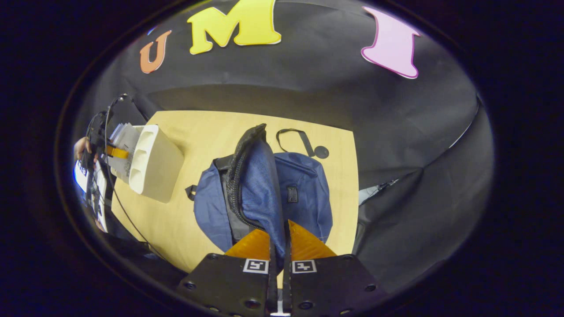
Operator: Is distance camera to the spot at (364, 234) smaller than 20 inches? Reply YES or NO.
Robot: NO
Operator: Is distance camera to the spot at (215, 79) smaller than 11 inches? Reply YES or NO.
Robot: NO
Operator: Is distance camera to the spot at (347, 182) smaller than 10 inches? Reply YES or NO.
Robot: NO
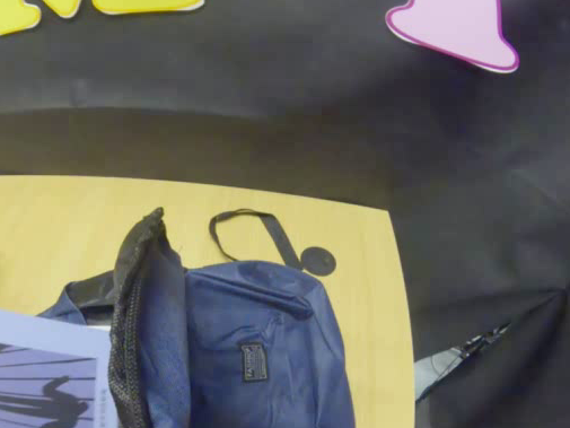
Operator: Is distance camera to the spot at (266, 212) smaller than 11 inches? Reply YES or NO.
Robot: NO
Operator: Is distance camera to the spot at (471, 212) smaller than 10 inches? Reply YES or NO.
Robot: NO
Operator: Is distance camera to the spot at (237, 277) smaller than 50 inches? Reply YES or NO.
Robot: YES
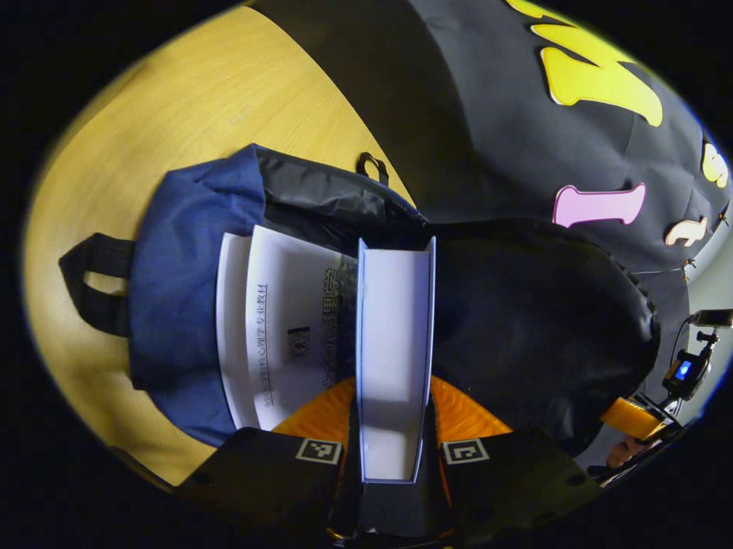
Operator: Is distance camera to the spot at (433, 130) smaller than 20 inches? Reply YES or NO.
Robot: YES
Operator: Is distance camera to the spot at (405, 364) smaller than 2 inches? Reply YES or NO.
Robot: NO
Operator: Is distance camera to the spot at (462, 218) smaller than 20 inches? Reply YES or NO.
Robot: NO
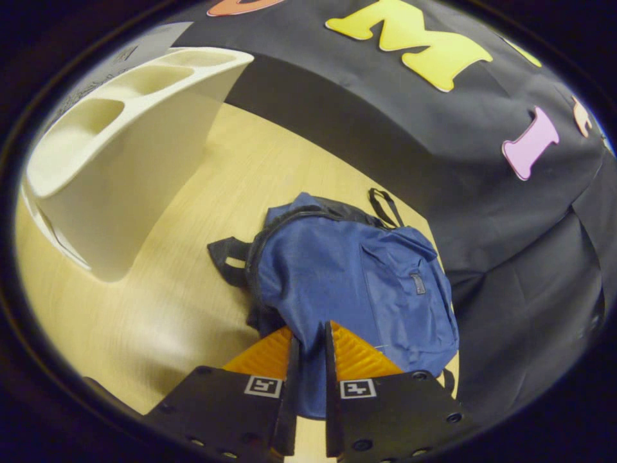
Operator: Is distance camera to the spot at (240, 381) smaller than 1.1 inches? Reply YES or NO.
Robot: NO
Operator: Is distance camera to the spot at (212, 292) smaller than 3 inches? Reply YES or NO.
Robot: NO
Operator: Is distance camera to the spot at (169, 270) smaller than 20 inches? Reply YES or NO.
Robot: YES
